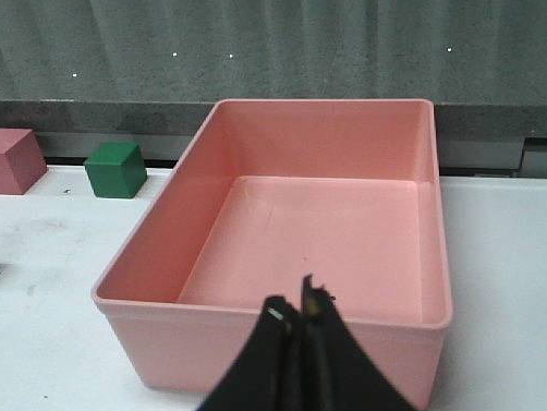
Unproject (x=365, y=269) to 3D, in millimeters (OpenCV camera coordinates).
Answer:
(88, 61, 510)

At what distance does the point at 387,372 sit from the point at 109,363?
0.765 ft

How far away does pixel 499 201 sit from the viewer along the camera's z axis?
584mm

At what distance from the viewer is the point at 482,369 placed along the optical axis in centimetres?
41.6

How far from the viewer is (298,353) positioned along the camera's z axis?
96 mm

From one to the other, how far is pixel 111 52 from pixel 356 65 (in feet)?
1.218

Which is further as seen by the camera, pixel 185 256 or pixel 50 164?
pixel 50 164

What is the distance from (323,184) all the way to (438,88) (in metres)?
0.174

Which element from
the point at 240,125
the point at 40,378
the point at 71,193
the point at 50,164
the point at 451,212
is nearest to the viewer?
the point at 40,378

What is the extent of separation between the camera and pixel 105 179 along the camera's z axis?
64.4 centimetres

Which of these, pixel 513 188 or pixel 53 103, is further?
pixel 53 103

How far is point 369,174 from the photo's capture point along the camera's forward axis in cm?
63.0

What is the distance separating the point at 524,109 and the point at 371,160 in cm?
17.1

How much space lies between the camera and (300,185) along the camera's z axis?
2.086 ft

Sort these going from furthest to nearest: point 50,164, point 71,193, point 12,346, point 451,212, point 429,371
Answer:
point 50,164, point 71,193, point 451,212, point 12,346, point 429,371

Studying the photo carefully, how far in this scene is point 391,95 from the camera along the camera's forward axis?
611 millimetres

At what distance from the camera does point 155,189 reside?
66.7 cm

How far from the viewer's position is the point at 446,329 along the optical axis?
0.323 meters

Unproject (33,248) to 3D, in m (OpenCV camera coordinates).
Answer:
(-0.260, 0.046, 0.595)

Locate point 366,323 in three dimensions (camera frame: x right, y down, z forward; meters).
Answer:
(0.057, 0.072, 0.329)

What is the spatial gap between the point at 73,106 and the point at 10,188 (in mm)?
128

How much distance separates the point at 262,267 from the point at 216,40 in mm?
434

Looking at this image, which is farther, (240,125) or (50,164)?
(50,164)
